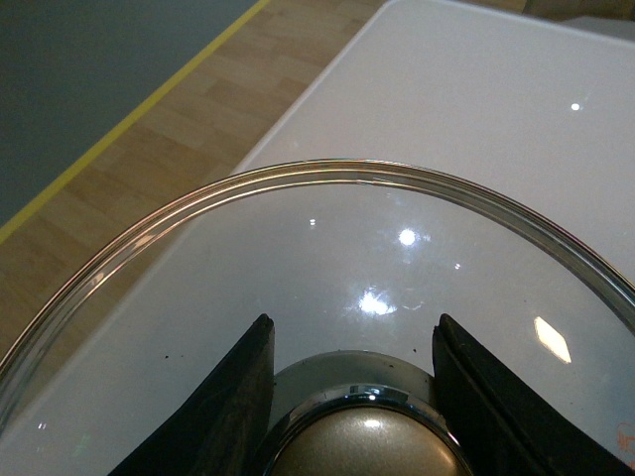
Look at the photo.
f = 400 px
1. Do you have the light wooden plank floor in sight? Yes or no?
Yes.
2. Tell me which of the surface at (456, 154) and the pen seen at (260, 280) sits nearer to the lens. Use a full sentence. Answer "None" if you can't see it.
None
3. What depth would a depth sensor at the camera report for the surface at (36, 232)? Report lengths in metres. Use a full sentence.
Seen from the camera, the surface at (36, 232) lies at a depth of 1.22 meters.
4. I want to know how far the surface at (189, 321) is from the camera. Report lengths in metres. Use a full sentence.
The distance from the camera to the surface at (189, 321) is 0.30 meters.
